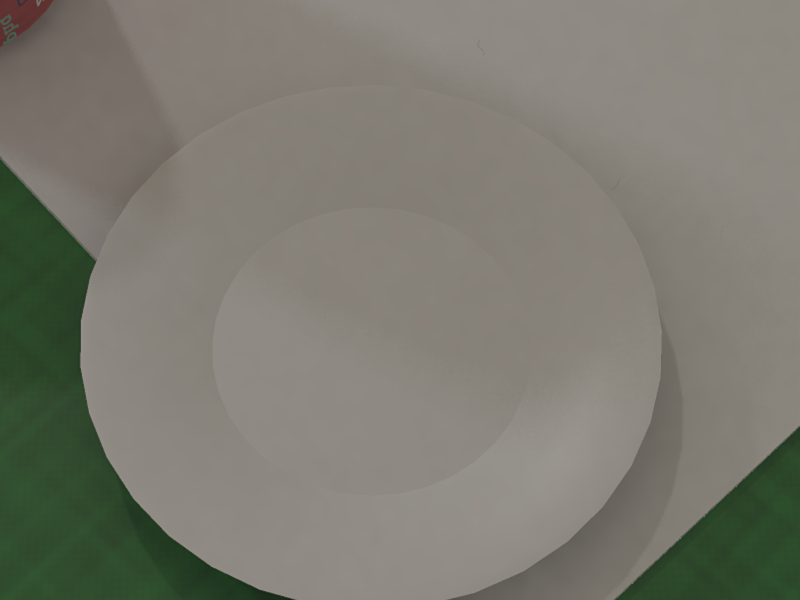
The plate at (371,346) sits 0.458 metres from the camera.
The point at (223,441) sits 0.441 metres from the camera.
The point at (105,502) sits 0.443 metres from the camera.
The point at (481,514) sits 0.429 metres from the camera.
